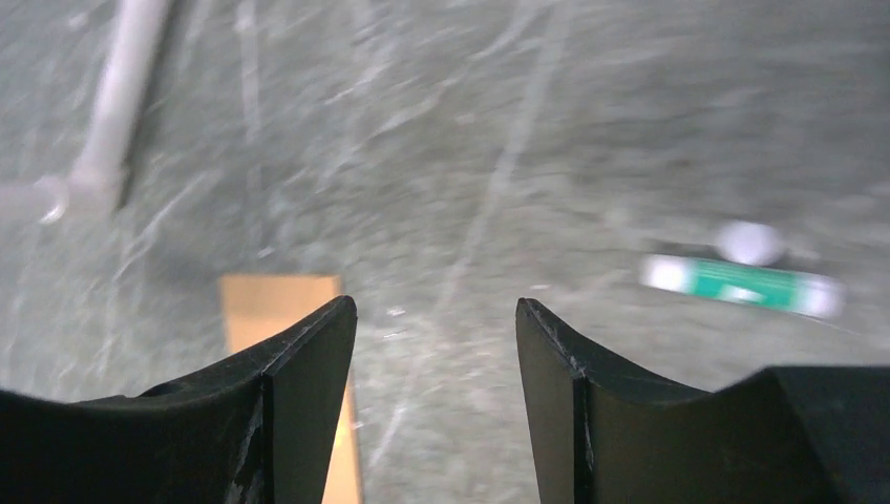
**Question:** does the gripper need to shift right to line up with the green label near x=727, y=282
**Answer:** yep

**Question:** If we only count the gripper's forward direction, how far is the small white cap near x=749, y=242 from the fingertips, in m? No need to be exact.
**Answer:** approximately 0.06 metres

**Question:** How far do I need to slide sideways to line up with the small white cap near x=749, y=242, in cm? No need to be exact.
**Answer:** right 14 centimetres

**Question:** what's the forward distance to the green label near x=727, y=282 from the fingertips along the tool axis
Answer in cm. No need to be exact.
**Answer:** approximately 5 centimetres

